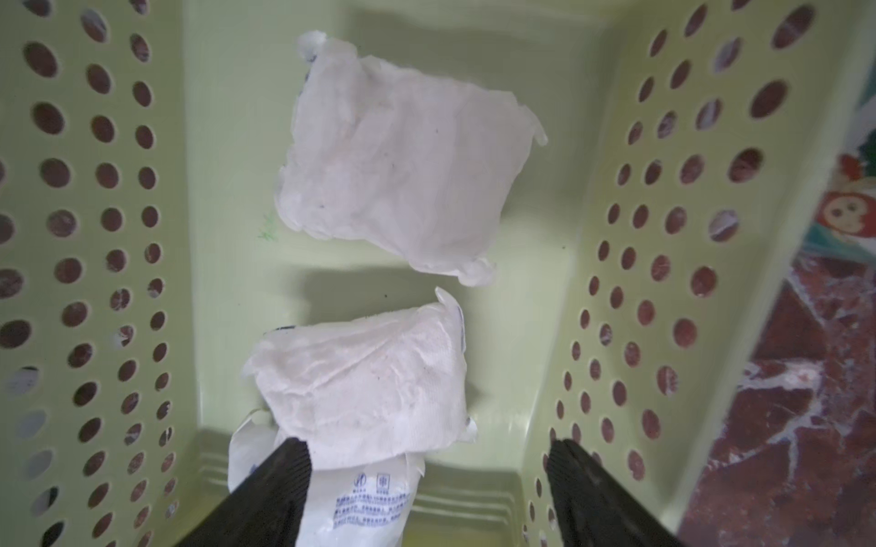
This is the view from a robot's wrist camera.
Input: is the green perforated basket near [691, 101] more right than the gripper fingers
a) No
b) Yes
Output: b
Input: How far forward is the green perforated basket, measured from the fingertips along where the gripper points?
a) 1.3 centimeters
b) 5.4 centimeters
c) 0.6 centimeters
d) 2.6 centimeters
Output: b
